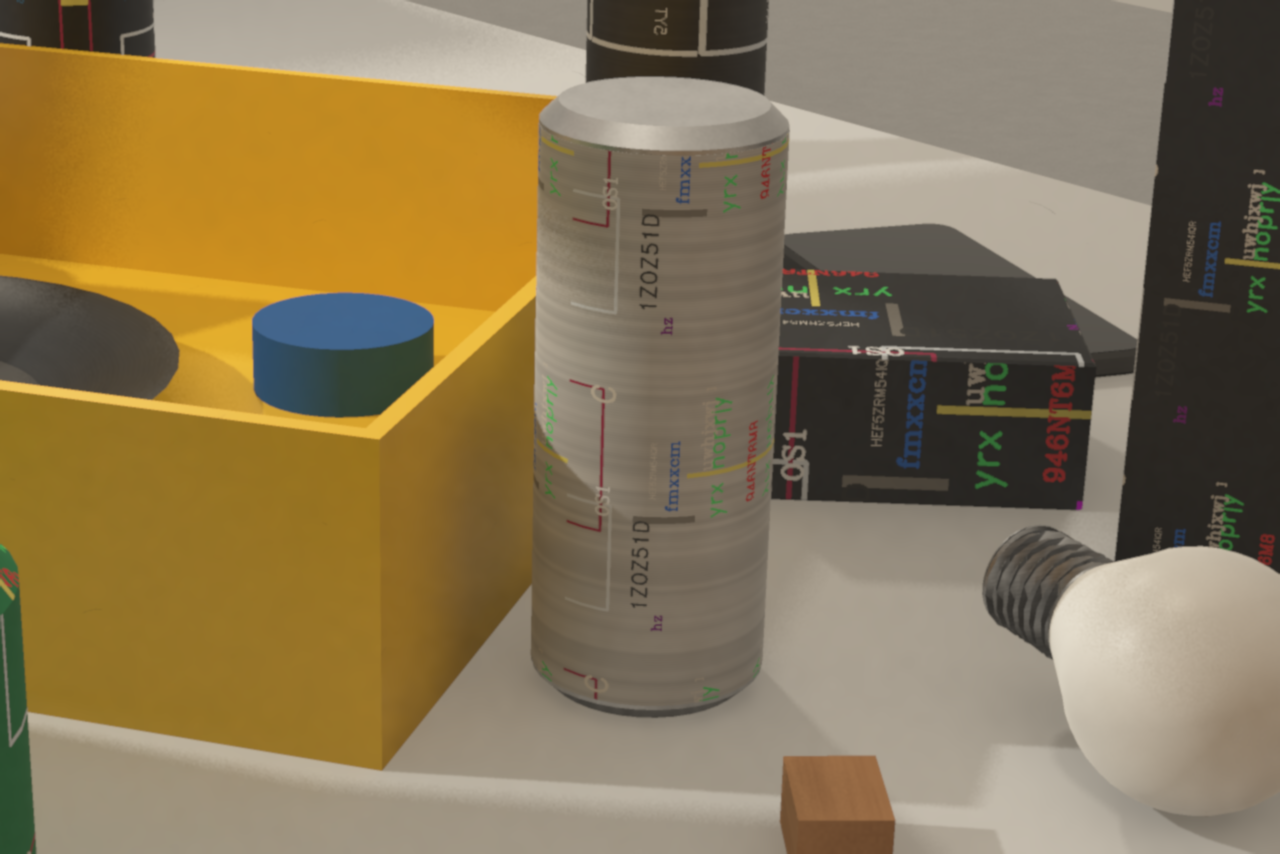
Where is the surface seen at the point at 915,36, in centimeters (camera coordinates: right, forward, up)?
(60.6, 549.3, 85.9)

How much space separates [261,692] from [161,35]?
0.737 meters

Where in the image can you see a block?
[835,806]

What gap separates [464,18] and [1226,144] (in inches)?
30.67

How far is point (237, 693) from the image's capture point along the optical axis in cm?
53.1

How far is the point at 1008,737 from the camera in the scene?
1.804ft

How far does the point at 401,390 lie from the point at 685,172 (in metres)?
0.233

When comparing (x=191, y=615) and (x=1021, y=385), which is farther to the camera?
(x=1021, y=385)

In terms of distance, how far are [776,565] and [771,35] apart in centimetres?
491.2

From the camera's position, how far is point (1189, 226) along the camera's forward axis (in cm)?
54.0

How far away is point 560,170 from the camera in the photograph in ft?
1.694

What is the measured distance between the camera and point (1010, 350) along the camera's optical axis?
2.188 ft

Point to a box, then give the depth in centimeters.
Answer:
(930, 391), 66.2 centimeters

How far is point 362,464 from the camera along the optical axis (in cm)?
50.4

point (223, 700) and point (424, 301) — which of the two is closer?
point (223, 700)

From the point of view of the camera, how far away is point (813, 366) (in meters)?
0.661

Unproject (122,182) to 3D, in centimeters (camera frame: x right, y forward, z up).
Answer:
(-17.3, 83.3, 8.2)

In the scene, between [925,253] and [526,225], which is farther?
[925,253]

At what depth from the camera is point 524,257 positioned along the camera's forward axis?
802mm
